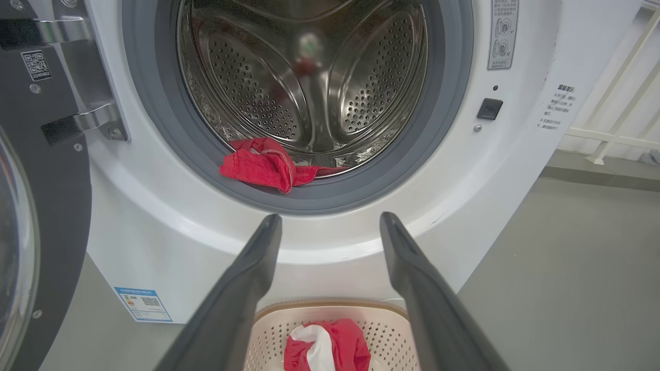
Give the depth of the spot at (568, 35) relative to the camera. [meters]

0.217

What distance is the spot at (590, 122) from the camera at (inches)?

49.6

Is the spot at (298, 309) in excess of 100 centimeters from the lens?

no

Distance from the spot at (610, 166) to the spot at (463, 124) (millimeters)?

1761

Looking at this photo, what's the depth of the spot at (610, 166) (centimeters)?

133.0

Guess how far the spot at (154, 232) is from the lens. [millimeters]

332

